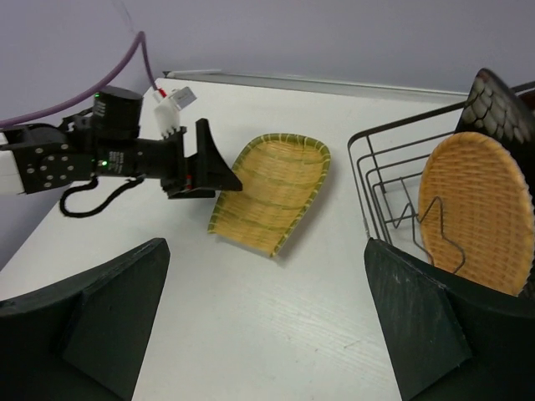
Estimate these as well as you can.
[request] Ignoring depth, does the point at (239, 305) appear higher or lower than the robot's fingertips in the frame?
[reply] Lower
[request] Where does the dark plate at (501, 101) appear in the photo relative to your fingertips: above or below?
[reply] Above
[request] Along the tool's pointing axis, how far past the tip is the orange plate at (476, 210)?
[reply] 4 inches
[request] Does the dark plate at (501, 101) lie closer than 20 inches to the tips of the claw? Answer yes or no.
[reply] Yes
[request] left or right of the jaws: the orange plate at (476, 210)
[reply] Right
